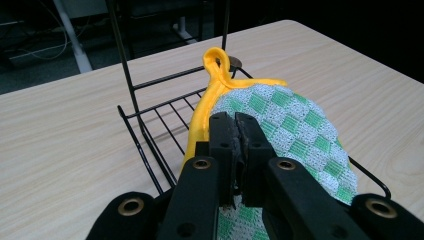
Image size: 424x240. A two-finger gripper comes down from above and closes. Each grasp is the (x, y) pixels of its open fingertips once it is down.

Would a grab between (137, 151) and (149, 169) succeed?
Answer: No

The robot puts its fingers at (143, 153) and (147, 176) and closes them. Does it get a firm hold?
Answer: No

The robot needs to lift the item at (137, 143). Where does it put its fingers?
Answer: [[128, 166], [155, 153]]

